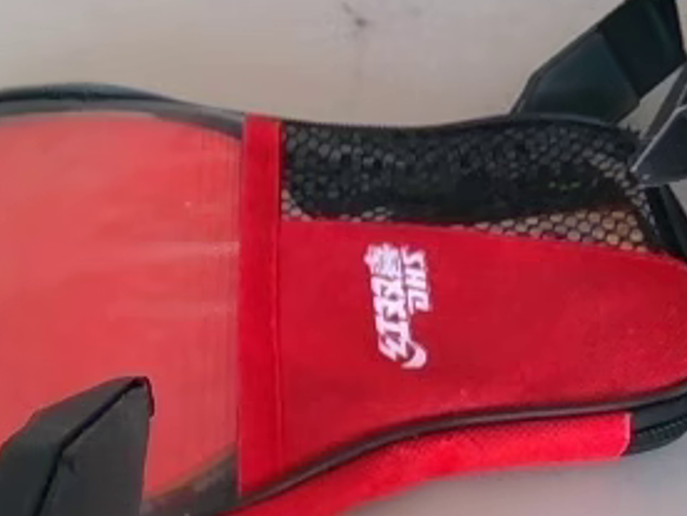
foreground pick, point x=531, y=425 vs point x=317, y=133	point x=531, y=425
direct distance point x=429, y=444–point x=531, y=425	0.028 meters
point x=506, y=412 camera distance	0.261 meters
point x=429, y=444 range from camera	0.258 meters
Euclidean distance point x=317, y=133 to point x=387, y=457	0.123 meters
